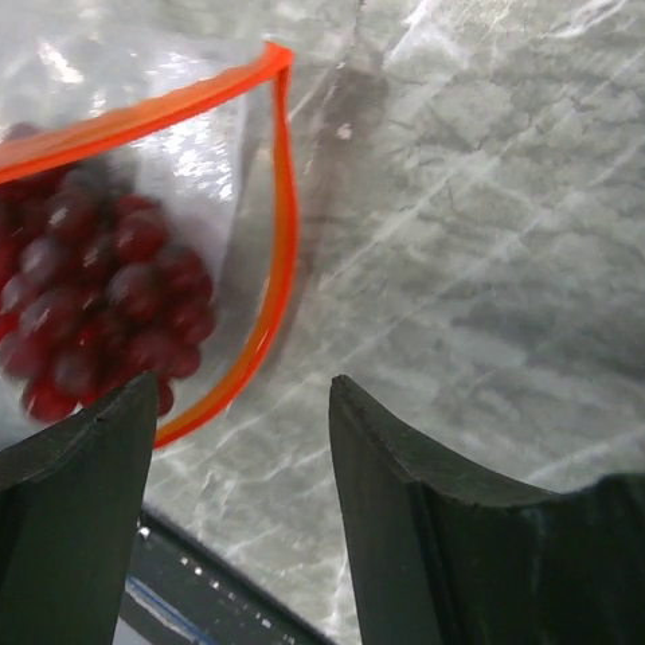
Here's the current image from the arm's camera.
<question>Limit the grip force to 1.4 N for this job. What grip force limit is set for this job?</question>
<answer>1.4 N</answer>
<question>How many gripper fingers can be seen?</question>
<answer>Two</answer>
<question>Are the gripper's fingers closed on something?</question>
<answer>No, the fingers are open with nothing held between them.</answer>
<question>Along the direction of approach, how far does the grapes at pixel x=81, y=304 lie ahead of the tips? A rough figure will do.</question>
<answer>roughly 49 mm</answer>
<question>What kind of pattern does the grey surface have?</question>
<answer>It has a marble-like pattern with pale, irregular veins.</answer>
